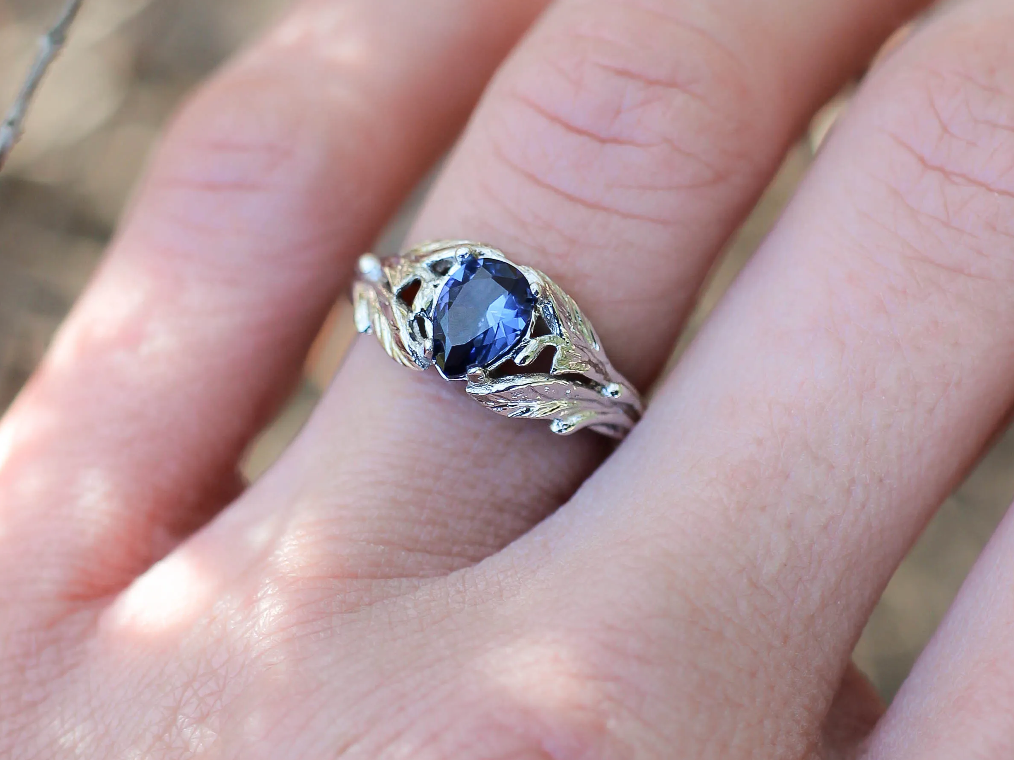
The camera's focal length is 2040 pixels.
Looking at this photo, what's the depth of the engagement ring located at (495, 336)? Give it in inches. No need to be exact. I'd estimate 5 inches.
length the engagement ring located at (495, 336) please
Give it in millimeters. Somewhere around 20 millimeters.
